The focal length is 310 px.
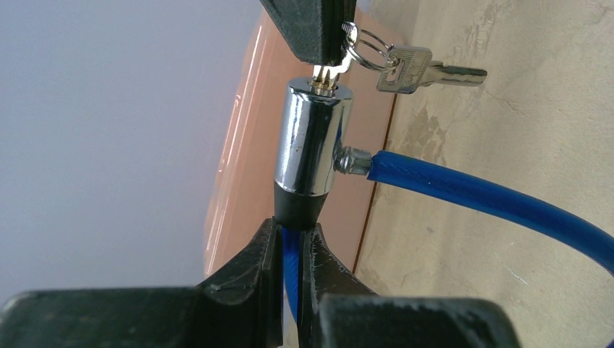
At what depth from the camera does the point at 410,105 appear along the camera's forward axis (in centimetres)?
42.9

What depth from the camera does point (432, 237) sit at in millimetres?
338

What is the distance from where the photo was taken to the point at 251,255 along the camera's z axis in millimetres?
97

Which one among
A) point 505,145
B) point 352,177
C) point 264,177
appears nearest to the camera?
point 505,145

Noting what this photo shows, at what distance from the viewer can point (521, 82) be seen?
0.279m

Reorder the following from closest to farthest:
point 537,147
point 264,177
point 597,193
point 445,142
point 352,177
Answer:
1. point 597,193
2. point 537,147
3. point 445,142
4. point 264,177
5. point 352,177

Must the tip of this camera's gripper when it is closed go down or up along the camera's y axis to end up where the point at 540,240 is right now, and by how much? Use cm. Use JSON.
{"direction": "down", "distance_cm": 2.4}

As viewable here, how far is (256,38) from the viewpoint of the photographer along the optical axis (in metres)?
0.438

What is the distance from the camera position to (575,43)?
0.798 ft

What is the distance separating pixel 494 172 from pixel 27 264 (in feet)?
2.253

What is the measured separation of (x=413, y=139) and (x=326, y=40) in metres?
0.330

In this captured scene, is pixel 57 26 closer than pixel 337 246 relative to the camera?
No

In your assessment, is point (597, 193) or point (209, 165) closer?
point (597, 193)

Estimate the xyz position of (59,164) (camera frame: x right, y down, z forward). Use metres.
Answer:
(-0.410, -0.019, 0.500)

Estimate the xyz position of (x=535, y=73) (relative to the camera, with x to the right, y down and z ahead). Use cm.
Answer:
(19.5, -9.0, 26.9)

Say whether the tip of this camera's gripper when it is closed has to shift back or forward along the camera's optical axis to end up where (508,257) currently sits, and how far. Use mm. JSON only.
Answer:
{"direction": "forward", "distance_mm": 107}

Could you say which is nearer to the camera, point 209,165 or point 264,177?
point 264,177

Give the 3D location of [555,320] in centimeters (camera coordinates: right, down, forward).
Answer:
(17.0, 10.0, 21.4)

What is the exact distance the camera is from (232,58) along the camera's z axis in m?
0.569

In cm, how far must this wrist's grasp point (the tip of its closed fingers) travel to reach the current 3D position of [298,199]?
2.8

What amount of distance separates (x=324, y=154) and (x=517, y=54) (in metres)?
0.277

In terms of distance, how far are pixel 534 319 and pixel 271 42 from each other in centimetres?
38.7

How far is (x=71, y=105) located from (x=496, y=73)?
1.973ft

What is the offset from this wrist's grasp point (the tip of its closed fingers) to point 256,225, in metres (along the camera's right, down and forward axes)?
(-0.063, 0.038, 0.253)

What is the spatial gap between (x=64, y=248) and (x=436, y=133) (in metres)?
0.610

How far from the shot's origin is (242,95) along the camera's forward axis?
42.2 centimetres

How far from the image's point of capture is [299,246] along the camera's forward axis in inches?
4.80
